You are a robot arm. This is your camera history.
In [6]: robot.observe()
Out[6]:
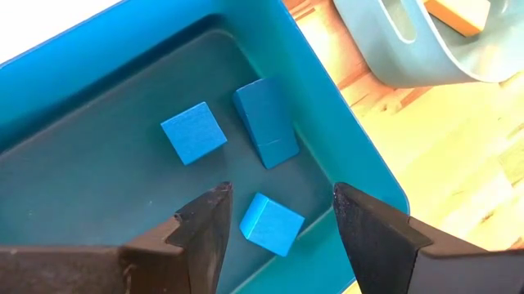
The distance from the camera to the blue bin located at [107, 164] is 18 cm.
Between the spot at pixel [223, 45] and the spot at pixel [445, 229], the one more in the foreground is the spot at pixel [223, 45].
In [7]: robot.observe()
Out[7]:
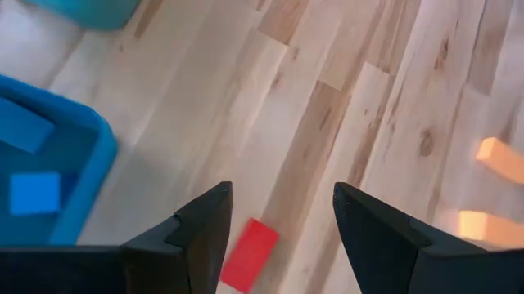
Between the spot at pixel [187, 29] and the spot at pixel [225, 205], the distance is 23 cm.
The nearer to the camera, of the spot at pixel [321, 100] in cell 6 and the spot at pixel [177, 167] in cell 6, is the spot at pixel [321, 100] in cell 6.
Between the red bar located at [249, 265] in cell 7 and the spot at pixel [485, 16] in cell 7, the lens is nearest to the red bar located at [249, 265] in cell 7.
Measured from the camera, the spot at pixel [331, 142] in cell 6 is 18 cm away.
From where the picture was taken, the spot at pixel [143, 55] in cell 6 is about 17 cm away.
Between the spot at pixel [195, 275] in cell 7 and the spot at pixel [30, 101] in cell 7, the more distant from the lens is the spot at pixel [30, 101] in cell 7.
